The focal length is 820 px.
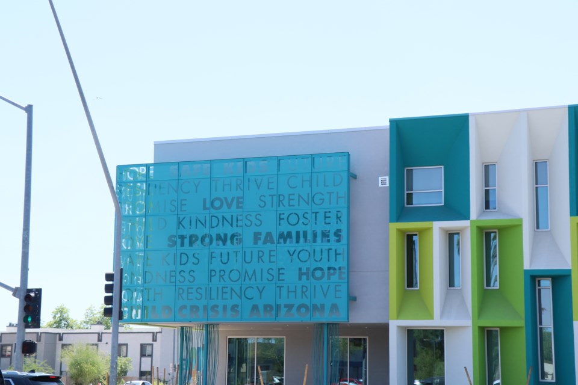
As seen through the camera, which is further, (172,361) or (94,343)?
(94,343)

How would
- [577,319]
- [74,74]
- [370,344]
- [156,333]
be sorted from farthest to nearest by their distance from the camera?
[156,333] → [370,344] → [577,319] → [74,74]

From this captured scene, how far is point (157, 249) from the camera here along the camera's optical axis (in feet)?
113

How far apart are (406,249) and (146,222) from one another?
35.9 feet

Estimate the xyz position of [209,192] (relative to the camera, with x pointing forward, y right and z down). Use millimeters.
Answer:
(34188, -3330, 13)

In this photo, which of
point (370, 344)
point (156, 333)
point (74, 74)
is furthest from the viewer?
point (156, 333)

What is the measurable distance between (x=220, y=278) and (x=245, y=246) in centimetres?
164

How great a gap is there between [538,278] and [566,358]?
3063mm

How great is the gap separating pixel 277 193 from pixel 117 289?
12.9 metres

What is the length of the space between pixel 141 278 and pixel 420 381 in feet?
39.9

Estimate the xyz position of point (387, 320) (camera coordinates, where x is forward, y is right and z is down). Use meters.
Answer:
(31.80, 3.82, 4.97)

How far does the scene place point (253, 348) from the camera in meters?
37.8

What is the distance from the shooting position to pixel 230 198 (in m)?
33.9

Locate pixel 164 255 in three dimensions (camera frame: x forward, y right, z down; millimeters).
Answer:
(34281, -5229, 2659)

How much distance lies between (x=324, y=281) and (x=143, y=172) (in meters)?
9.30

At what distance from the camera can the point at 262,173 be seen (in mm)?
33719

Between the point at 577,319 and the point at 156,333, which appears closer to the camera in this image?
the point at 577,319

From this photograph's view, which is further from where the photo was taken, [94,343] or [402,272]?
[94,343]

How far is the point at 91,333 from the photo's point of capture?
78.9m

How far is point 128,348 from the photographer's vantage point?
7812 cm

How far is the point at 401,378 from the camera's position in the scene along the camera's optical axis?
30.7 m

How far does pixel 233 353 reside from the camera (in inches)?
1489

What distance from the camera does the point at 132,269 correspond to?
1357 inches
